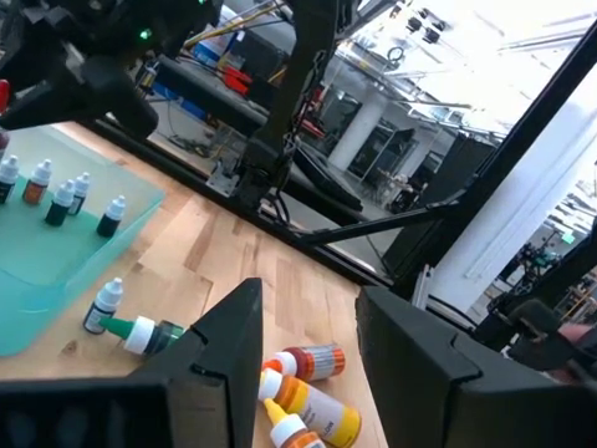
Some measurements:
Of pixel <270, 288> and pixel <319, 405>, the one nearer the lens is pixel <319, 405>.
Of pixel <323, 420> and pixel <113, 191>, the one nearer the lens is pixel <323, 420>.
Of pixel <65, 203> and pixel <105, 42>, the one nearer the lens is pixel <105, 42>.
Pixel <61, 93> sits 31 centimetres from the camera.
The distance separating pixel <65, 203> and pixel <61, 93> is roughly 15 centimetres.
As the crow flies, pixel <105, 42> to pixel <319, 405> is 35 centimetres.
